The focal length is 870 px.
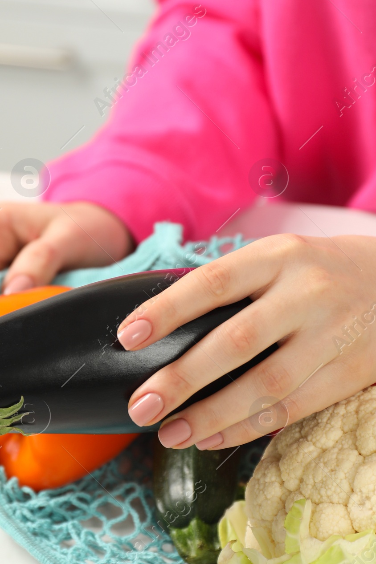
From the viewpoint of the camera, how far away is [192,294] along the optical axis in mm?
510

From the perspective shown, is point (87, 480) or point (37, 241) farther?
point (37, 241)

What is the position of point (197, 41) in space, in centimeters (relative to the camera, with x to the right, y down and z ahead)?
(1, -27, 98)

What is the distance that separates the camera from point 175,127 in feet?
3.04

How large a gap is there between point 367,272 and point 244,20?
1.62 feet

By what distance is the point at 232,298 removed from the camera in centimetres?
52

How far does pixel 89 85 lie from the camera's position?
1766 mm

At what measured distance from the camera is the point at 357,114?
965 mm

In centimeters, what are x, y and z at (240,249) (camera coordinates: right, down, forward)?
(3, -2, 54)

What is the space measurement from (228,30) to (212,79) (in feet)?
0.21

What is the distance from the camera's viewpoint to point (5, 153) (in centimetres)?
187

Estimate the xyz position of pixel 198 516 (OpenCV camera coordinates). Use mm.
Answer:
(7, 157, 579)

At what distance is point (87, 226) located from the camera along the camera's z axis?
82 cm

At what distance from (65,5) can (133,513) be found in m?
1.30

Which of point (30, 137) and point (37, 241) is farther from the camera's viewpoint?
point (30, 137)

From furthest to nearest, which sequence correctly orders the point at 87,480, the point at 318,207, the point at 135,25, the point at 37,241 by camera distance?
the point at 135,25 → the point at 318,207 → the point at 37,241 → the point at 87,480

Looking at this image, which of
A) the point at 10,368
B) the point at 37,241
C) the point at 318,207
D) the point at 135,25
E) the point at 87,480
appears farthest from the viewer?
the point at 135,25

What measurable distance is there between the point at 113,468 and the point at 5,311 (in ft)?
0.47

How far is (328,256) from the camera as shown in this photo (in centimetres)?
56

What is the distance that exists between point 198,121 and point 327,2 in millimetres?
176

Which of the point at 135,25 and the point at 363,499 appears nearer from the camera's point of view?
the point at 363,499

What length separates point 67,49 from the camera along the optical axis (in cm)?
172
